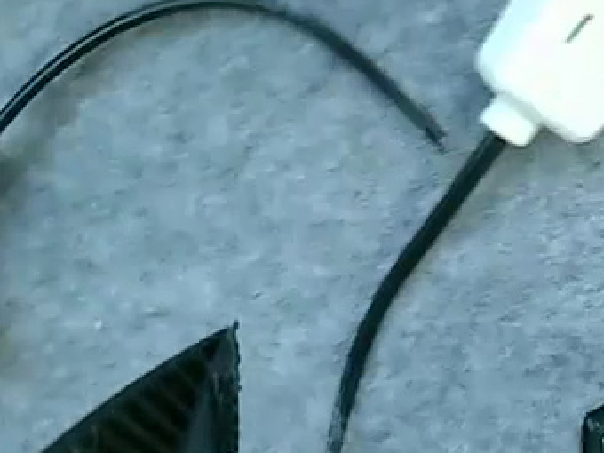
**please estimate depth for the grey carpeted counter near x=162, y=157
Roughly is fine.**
around 196 mm

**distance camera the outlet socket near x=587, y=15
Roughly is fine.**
around 162 mm

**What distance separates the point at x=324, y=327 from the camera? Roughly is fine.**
around 214 mm

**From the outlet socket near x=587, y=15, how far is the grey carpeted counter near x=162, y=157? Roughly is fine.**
around 100 mm

